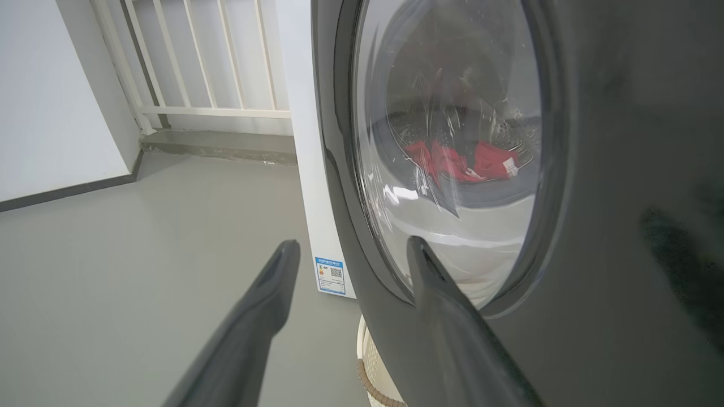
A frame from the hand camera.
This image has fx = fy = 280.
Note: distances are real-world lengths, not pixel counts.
- d(point column 106, row 327, point column 50, row 157): 90.7 cm
- d(point column 74, row 139, point column 96, row 24): 53.8 cm
- d(point column 184, row 345, point column 84, row 341): 21.0 cm
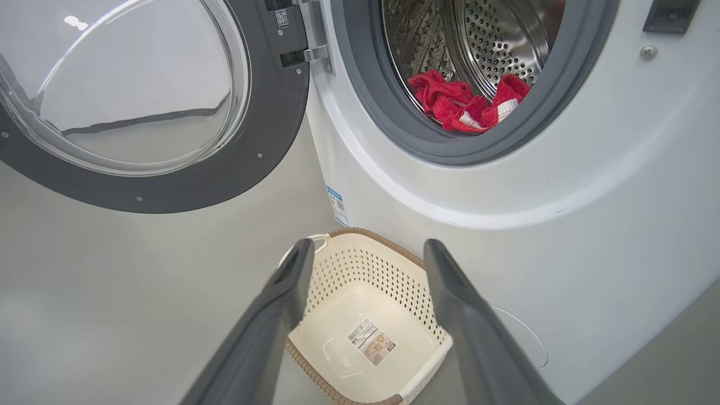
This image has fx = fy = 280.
- d(point column 494, row 33, point column 302, row 59): 37.0 cm
- d(point column 325, row 21, point column 289, row 228): 49.3 cm
- d(point column 241, row 257, point column 513, row 150): 61.5 cm
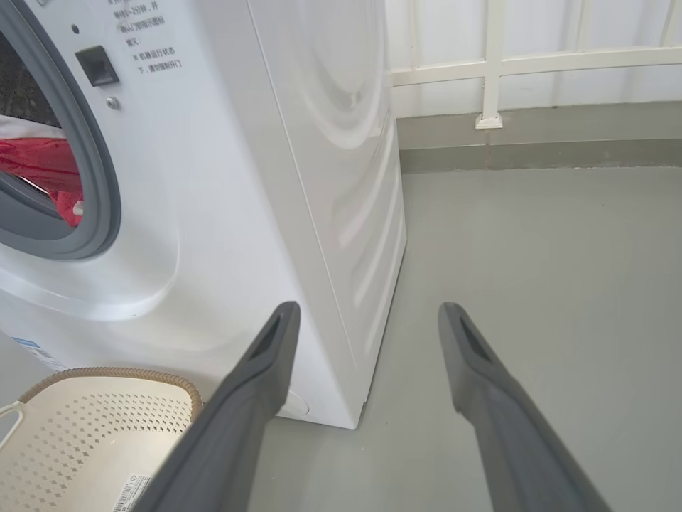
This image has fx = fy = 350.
- d(point column 643, row 38, point column 432, row 103): 48.1 cm
- d(point column 295, row 45, point column 651, row 412): 53.0 cm
- d(point column 179, row 383, point column 366, row 450): 23.8 cm
